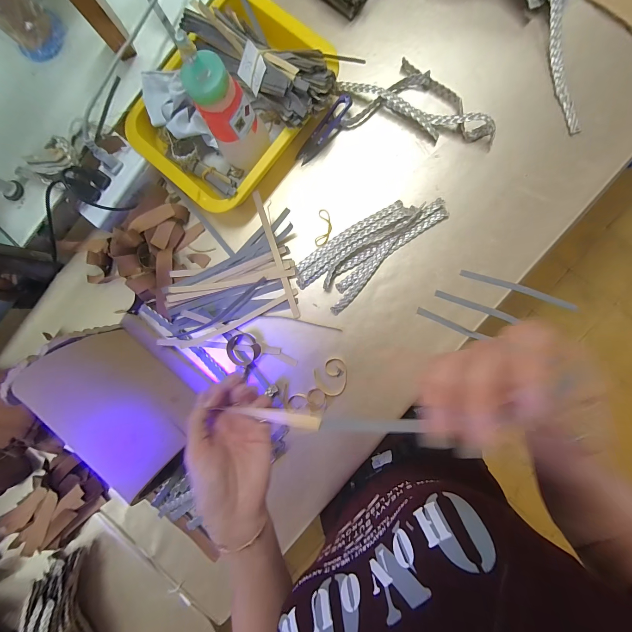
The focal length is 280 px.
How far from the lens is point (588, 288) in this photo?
0.990 m

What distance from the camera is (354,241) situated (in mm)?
375

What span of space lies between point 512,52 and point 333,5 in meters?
0.243

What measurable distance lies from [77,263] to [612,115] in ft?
2.405

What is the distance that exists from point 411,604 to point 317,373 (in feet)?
0.781

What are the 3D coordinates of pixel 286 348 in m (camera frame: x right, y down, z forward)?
(-0.041, 0.045, 0.388)

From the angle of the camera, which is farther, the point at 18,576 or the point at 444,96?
the point at 18,576

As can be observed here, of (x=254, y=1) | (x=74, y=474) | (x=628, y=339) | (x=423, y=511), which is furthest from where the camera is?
(x=628, y=339)

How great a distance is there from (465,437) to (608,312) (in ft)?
3.536

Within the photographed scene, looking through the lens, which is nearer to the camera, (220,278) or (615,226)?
(220,278)

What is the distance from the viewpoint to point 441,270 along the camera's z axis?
36.5 centimetres

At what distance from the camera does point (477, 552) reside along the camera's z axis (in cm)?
17.8

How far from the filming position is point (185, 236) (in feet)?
1.310

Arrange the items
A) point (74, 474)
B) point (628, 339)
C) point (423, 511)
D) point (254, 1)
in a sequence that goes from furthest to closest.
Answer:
point (628, 339) → point (74, 474) → point (254, 1) → point (423, 511)

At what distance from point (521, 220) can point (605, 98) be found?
17.0 centimetres

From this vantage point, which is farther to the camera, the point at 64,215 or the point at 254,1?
the point at 64,215

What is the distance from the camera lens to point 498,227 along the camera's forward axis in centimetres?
35.8

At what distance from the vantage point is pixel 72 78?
39.4cm

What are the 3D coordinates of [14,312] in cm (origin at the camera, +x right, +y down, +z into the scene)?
(-47.5, -0.5, 43.4)

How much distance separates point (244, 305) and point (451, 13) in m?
0.479

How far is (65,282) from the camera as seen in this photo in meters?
0.410

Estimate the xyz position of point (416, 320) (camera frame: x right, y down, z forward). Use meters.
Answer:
(0.133, 0.006, 0.367)

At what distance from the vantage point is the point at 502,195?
35.7 centimetres
